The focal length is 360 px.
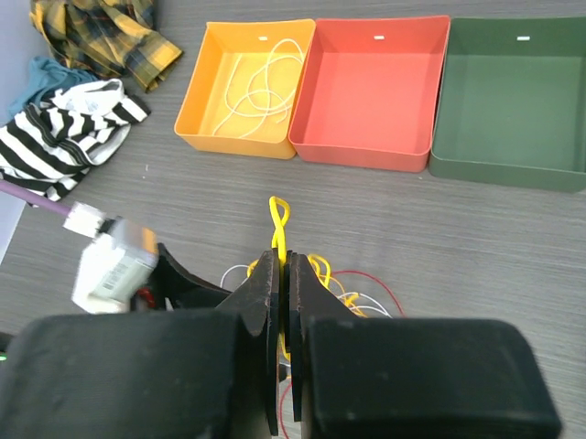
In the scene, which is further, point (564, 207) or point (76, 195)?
point (76, 195)

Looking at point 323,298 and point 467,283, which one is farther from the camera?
point 467,283

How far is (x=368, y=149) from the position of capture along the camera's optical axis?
1.456 feet

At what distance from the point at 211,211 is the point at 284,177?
0.124 metres

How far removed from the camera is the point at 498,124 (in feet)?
1.539

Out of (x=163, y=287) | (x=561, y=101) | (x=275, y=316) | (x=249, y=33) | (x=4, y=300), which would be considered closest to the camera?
(x=275, y=316)

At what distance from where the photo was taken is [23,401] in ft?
0.096

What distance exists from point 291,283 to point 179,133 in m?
0.493

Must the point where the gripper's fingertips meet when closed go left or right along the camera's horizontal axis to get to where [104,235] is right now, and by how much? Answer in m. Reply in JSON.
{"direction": "left", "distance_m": 0.117}

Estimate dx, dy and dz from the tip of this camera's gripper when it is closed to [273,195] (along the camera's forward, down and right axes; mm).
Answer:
(380, -53, -28)

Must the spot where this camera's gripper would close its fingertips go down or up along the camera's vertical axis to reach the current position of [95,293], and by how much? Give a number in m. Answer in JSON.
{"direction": "down", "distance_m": 0.026}

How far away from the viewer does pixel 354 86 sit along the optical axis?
0.542 meters

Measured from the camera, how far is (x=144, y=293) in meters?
0.253

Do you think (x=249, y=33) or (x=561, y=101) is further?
(x=249, y=33)

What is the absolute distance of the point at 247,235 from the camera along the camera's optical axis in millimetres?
522

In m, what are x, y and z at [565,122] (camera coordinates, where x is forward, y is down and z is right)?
(0.448, -0.123, 0.342)

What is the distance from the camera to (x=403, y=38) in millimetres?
507

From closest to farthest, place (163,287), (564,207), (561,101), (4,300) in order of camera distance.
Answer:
(163,287) → (564,207) → (561,101) → (4,300)

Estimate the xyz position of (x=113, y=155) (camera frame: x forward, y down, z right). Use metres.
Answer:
(0.635, -0.114, -0.323)

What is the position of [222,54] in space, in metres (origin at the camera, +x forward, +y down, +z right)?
(0.620, -0.287, -0.124)

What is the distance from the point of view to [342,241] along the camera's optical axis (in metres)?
0.483

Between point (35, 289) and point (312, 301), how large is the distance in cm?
68.1

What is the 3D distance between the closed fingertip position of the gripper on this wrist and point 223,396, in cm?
11.2

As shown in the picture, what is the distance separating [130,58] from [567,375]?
77.3cm

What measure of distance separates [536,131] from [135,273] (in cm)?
49.2

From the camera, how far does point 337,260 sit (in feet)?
1.568

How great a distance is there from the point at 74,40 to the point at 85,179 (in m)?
0.238
